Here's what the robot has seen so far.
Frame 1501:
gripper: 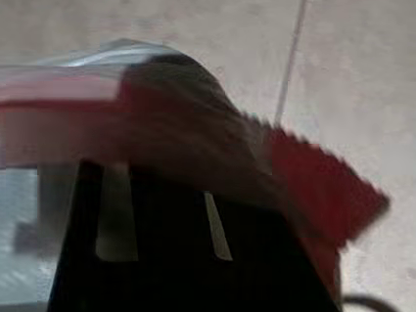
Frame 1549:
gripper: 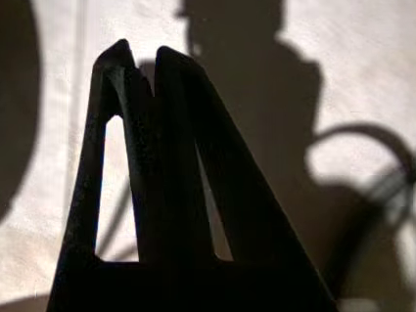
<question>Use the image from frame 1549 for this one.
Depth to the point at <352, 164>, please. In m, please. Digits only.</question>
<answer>0.452</answer>
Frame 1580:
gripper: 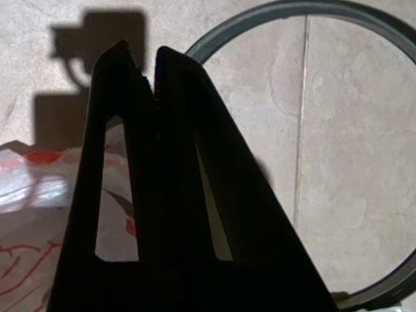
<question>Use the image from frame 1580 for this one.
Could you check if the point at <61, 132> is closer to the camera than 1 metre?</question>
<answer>yes</answer>
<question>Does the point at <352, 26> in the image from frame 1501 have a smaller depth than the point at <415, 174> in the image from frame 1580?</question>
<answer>yes</answer>
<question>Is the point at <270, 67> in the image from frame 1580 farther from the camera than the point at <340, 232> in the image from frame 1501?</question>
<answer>yes</answer>
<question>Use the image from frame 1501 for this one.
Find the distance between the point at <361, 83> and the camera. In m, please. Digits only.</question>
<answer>0.424</answer>
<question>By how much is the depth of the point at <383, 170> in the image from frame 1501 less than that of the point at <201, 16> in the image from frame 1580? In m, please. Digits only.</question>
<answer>0.075</answer>
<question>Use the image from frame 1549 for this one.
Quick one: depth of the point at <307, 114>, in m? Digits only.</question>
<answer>0.448</answer>
